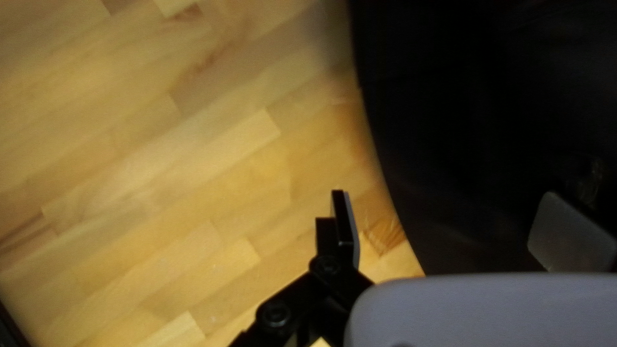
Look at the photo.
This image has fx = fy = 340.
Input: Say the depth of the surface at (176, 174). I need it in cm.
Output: The depth is 28.9 centimeters.
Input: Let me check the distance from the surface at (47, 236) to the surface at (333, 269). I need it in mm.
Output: Best guess: 286 millimeters.
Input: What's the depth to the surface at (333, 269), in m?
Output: Around 0.104 meters.
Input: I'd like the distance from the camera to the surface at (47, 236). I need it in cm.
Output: Close to 28.0 centimeters.
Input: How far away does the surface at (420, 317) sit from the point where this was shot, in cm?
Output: 7.2 centimeters, roughly.
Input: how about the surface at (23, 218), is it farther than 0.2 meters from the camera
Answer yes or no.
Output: yes
